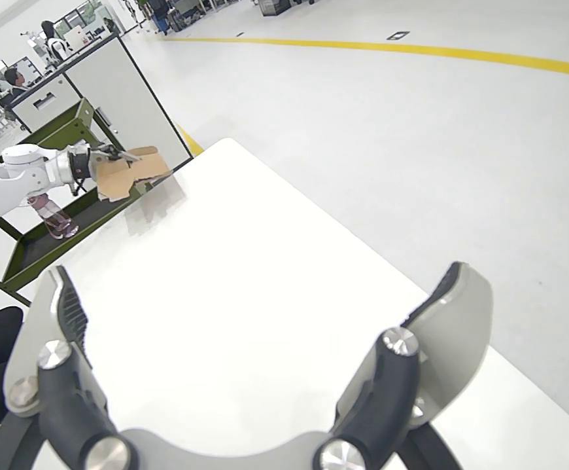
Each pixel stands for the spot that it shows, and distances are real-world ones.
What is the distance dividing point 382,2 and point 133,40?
4.17 m

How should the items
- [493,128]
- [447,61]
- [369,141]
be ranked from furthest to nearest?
[447,61]
[369,141]
[493,128]

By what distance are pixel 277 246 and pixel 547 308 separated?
2.663 feet

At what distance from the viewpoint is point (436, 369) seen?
8.0 centimetres

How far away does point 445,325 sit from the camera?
0.266 ft

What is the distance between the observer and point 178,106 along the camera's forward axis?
2.87 m

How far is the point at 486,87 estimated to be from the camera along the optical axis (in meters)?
1.53

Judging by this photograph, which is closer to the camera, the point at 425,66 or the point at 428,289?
the point at 428,289

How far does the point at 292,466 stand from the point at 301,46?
3.20 metres

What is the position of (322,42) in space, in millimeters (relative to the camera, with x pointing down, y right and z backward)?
(-1608, 324, -2620)

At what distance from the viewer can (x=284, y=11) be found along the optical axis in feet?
11.74

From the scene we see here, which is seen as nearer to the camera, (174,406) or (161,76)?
(174,406)

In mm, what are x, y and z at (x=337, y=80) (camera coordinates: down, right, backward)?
(-1033, 356, -2104)

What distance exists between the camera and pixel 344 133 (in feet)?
5.55

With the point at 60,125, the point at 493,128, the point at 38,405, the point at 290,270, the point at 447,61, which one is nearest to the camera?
the point at 38,405

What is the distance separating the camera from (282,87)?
7.711 feet

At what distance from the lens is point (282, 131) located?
1.94 m

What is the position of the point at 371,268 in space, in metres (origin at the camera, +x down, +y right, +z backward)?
(0.037, 0.102, -0.376)

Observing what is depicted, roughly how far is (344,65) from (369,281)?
7.403ft

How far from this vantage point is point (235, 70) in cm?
290.8

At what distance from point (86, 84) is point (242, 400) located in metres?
1.58

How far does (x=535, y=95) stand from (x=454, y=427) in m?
1.63

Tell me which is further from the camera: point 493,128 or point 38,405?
point 493,128
